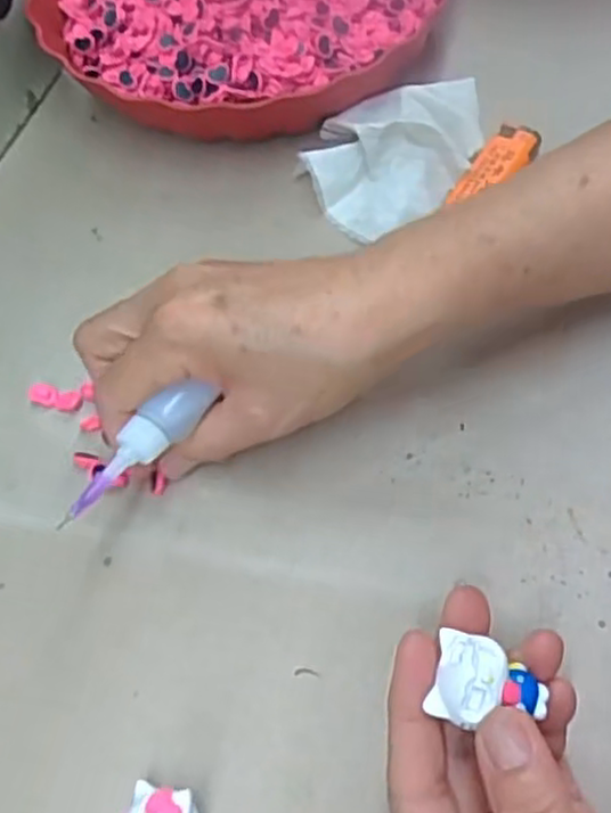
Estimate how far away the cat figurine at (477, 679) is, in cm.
23.4
